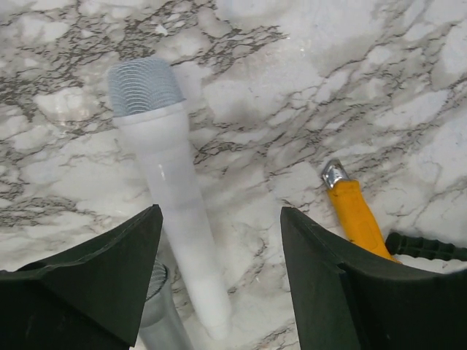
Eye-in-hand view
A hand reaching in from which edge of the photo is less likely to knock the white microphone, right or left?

right

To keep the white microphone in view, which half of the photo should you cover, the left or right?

right

